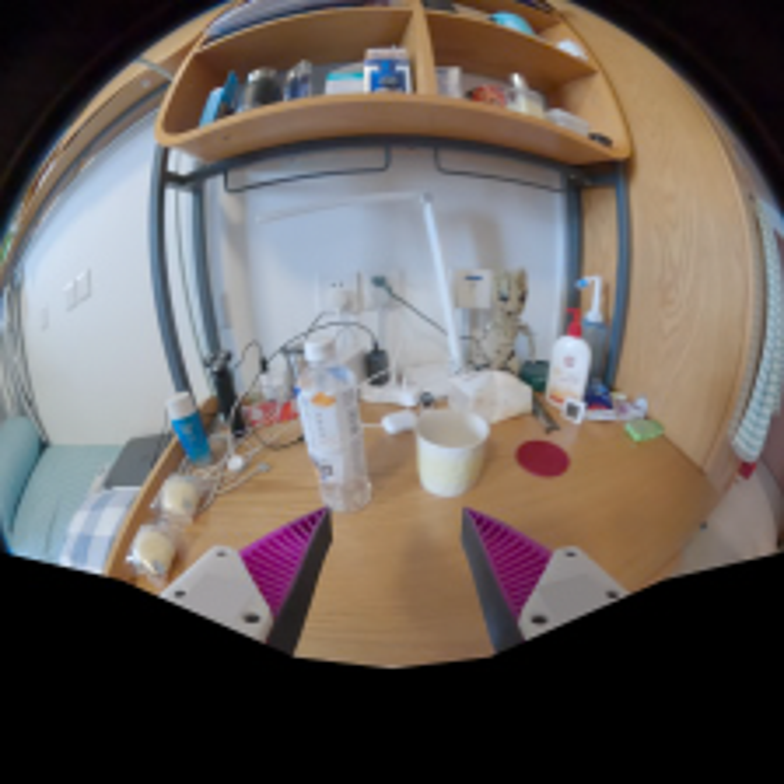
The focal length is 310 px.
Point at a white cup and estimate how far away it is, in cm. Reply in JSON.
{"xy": [449, 453], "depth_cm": 36.3}
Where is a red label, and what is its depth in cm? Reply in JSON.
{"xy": [568, 362], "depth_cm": 54.2}
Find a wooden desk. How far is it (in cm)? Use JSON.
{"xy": [393, 579], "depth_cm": 29.2}
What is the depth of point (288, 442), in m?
0.527
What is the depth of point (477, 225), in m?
0.595
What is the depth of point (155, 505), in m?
0.345
